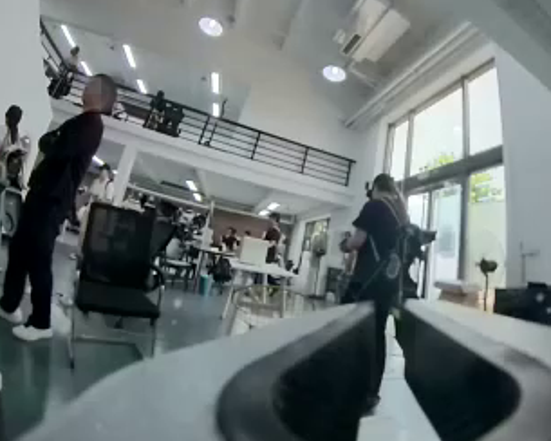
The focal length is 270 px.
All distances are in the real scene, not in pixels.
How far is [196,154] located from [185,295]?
10.001 feet

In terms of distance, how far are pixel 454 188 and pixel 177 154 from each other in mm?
5474

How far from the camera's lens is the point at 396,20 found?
3.48 m

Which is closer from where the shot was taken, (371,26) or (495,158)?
(495,158)

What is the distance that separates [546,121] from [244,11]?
20.811 feet

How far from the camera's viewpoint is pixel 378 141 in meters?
5.60

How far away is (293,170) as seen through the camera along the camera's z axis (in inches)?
246.37

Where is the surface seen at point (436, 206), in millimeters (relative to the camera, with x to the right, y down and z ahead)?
(2576, -154, 3942)

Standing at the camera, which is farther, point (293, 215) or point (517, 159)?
point (293, 215)

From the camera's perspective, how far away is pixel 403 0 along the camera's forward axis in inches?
139.65

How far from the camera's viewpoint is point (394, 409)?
4.952 ft

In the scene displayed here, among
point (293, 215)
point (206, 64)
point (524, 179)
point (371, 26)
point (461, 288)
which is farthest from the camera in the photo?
point (293, 215)

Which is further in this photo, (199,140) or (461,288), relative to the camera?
(199,140)

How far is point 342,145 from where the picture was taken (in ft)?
21.71

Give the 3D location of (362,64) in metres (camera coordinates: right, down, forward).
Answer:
(1.711, -3.412, 5.142)

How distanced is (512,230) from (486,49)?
285.2 cm

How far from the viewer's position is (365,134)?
20.716 ft

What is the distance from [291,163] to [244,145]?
117.3cm

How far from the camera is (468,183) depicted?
3247 mm

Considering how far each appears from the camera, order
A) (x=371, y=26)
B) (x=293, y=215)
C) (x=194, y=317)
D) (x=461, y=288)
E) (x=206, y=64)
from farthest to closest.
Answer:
(x=293, y=215) → (x=206, y=64) → (x=371, y=26) → (x=194, y=317) → (x=461, y=288)

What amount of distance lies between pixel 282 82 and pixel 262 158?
204.4cm

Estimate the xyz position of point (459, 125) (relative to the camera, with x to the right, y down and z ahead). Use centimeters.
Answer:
(292.7, -151.5, 355.8)

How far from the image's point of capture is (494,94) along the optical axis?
112.56 inches
